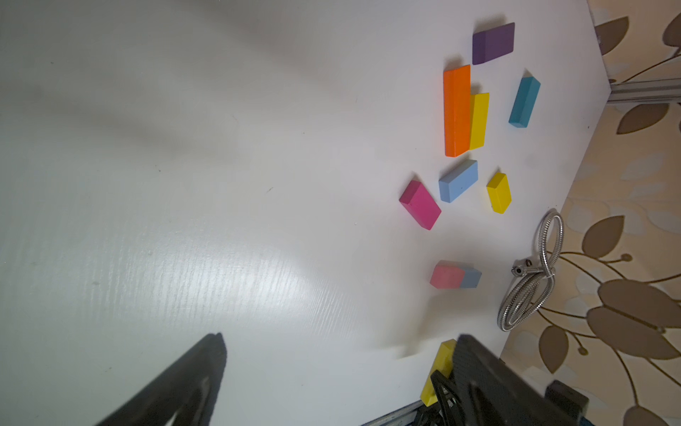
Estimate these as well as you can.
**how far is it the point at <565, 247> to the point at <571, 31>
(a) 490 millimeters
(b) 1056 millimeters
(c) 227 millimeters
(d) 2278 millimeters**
(a)

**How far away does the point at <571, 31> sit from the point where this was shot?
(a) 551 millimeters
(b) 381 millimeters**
(b)

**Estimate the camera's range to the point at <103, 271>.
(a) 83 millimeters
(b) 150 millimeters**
(b)

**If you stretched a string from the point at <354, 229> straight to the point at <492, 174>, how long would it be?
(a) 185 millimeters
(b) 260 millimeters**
(b)

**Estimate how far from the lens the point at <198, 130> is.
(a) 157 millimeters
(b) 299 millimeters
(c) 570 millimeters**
(a)

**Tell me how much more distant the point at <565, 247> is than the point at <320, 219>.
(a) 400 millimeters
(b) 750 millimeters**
(a)

